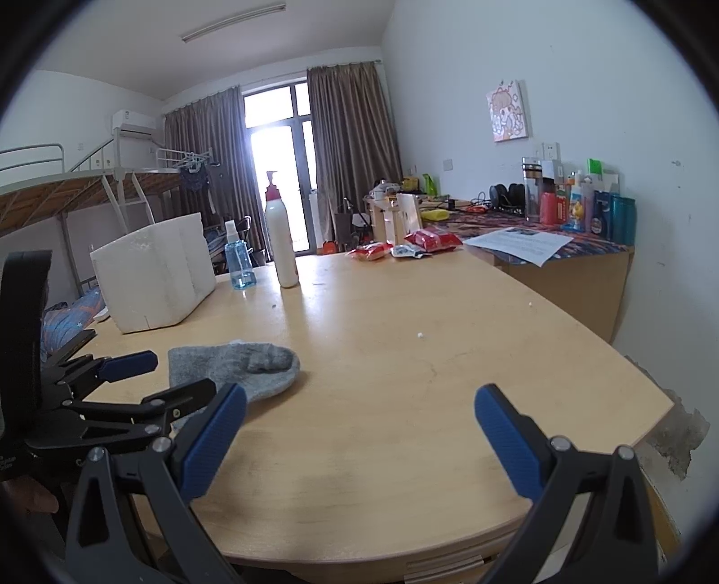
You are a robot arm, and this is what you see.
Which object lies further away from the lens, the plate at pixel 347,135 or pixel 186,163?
plate not visible
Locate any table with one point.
405,324
